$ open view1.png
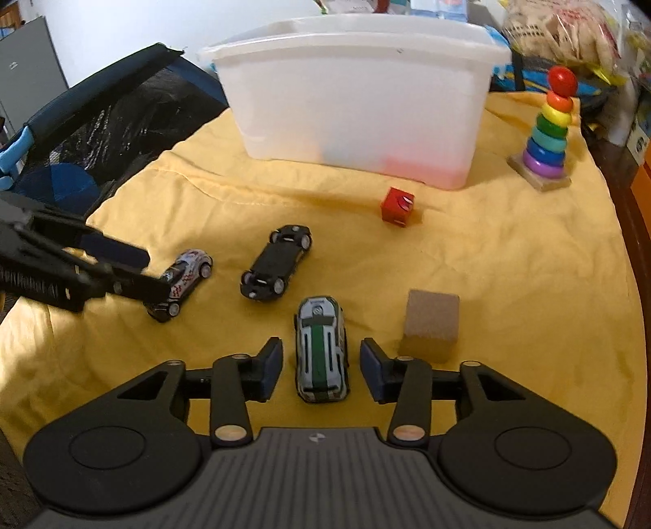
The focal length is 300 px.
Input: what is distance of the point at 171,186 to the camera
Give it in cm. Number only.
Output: 30.5
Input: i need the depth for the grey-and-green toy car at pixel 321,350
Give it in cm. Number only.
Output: 15.1
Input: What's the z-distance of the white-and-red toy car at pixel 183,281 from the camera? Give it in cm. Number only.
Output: 20.1
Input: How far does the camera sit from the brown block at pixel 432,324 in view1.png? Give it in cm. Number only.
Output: 14.9
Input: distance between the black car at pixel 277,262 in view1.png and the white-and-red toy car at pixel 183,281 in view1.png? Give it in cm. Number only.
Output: 7.0
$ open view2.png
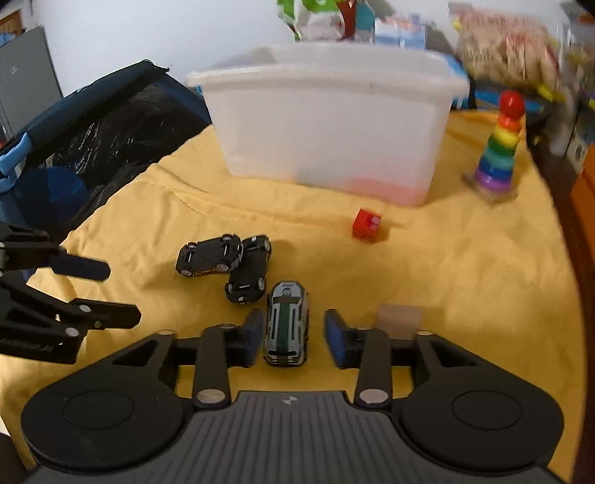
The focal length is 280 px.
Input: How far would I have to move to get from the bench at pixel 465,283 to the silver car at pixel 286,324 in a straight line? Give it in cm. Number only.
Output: 15.1
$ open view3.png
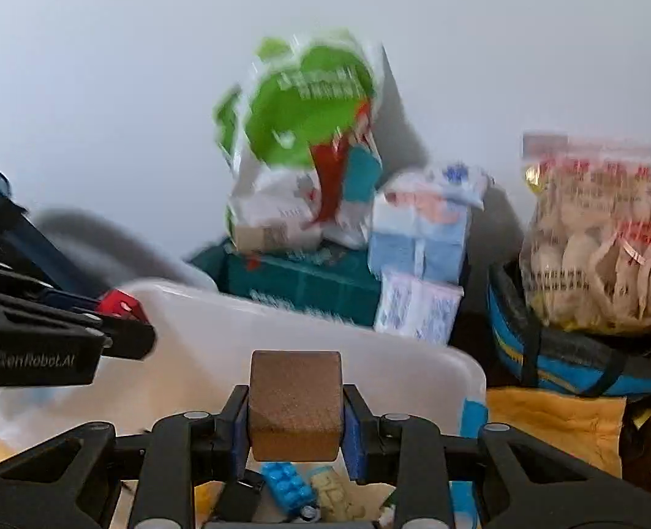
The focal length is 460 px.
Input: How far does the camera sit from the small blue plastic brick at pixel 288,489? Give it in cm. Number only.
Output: 31.7
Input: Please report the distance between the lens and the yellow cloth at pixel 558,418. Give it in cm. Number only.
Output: 38.5
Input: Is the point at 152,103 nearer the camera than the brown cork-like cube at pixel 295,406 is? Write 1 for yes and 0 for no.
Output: 0
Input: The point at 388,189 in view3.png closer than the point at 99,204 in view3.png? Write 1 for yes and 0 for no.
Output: 1
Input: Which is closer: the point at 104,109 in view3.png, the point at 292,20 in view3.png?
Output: point at 292,20 in view3.png
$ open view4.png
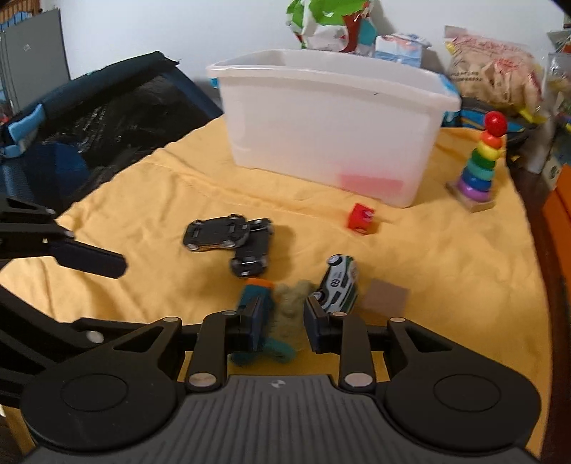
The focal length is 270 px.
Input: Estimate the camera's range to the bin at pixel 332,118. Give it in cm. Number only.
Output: 24.3
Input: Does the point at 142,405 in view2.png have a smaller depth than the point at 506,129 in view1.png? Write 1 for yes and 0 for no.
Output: 1
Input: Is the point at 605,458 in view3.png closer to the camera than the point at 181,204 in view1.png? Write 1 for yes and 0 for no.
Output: 0
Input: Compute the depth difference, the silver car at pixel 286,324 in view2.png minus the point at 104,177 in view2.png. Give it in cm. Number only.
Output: -57.3
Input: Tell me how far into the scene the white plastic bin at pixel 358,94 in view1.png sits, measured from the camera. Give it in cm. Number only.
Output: 21.2
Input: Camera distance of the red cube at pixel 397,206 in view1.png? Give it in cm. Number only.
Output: 21.8
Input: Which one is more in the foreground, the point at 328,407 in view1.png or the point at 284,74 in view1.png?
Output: point at 328,407 in view1.png
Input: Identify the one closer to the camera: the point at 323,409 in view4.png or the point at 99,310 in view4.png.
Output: point at 323,409 in view4.png
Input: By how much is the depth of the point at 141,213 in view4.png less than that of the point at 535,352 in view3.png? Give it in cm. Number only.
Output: 12.4
